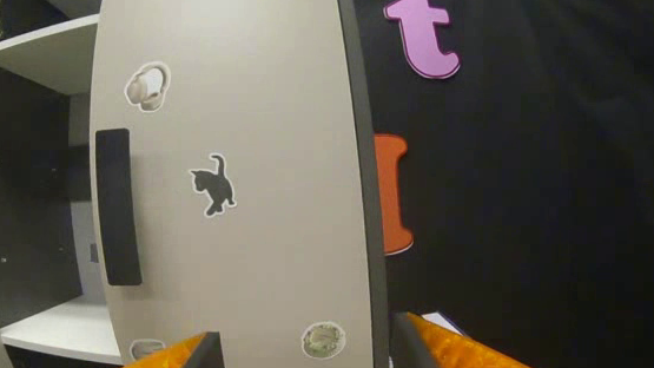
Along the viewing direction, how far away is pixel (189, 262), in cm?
32.9
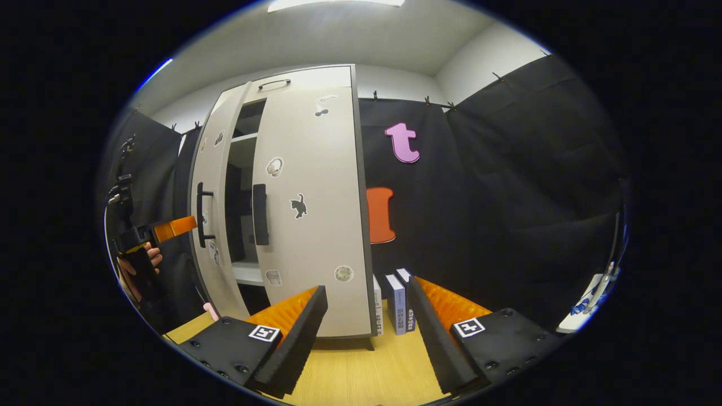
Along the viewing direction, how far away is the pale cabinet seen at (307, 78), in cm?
42.2
